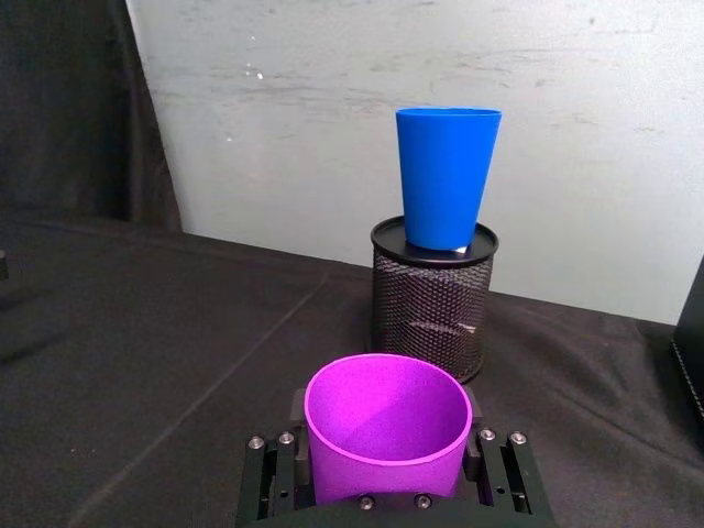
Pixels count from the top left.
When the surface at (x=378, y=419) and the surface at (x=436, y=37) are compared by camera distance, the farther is the surface at (x=436, y=37).
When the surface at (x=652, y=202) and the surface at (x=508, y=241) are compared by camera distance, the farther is the surface at (x=508, y=241).
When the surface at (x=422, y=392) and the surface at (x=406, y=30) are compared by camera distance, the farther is the surface at (x=406, y=30).
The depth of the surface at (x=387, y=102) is 67.2 cm.
